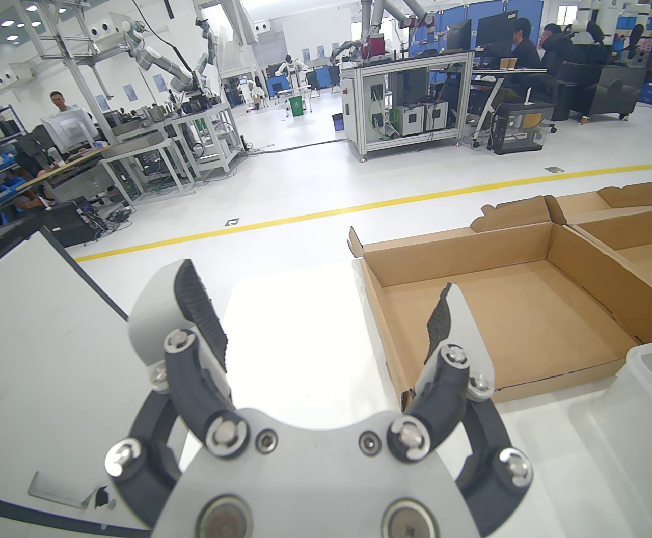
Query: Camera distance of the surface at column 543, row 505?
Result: 0.18 m.
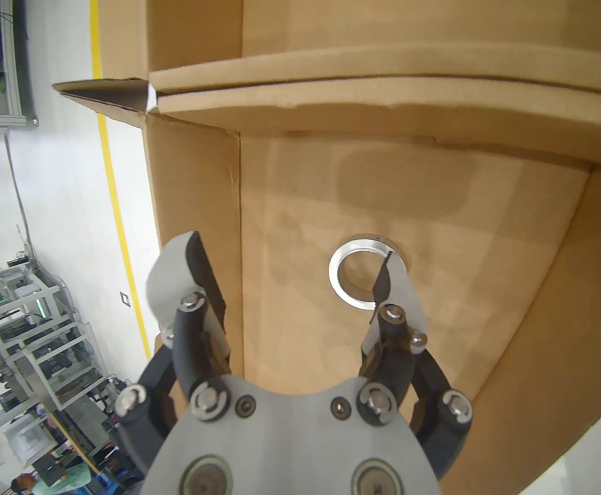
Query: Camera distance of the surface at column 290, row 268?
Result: 0.18 m.
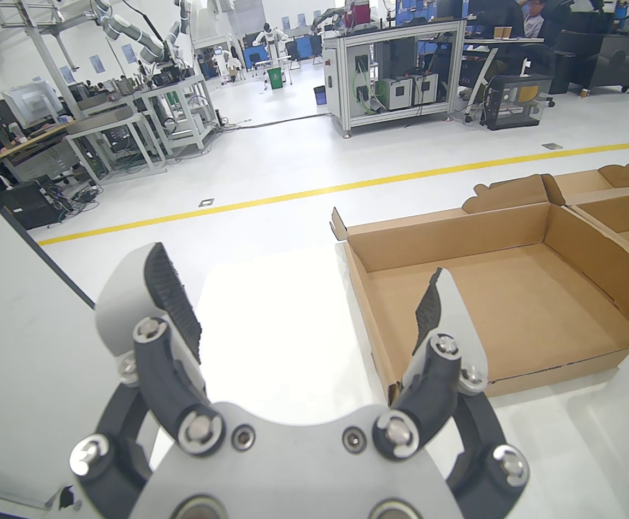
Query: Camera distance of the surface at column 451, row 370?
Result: 0.08 m.
